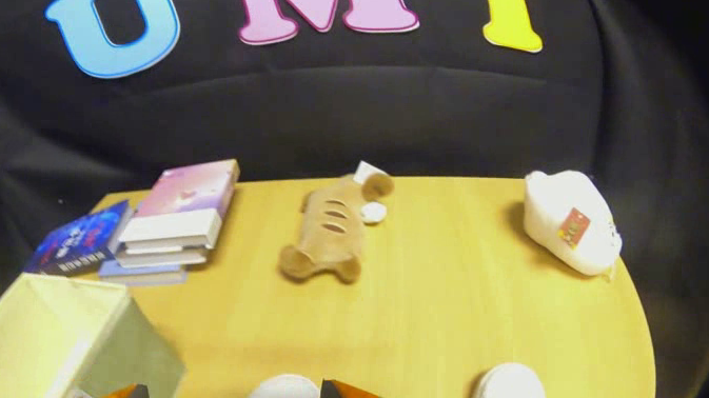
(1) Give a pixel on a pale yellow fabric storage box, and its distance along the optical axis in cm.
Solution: (47, 355), 27.6 centimetres
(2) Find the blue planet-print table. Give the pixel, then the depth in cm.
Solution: I can't spot any blue planet-print table.
